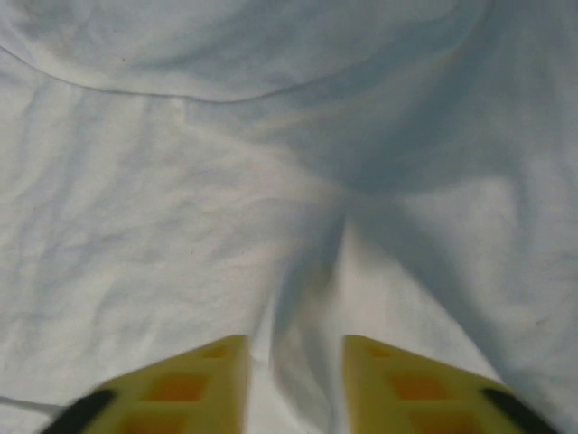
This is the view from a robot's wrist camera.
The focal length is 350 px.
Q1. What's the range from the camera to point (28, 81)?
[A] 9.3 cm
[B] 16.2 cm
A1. [B]

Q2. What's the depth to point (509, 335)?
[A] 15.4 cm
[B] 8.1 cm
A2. [A]

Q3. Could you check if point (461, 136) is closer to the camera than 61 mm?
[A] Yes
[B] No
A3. [B]

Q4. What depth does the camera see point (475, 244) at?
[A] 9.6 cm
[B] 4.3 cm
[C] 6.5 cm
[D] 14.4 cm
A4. [D]

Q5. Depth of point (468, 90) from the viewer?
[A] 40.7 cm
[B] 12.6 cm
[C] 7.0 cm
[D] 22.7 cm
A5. [B]

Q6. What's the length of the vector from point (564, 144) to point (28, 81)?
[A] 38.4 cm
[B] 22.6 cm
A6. [B]

